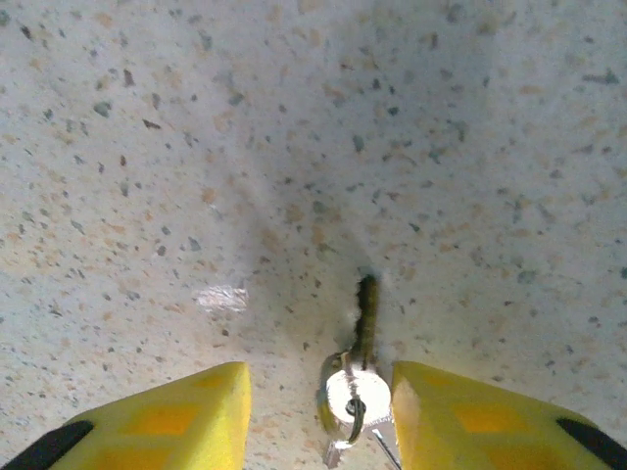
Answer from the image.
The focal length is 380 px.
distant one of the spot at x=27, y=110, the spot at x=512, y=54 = spot at x=27, y=110
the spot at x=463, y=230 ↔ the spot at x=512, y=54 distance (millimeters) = 33
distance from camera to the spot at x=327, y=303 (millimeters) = 92
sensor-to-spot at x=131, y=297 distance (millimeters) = 104
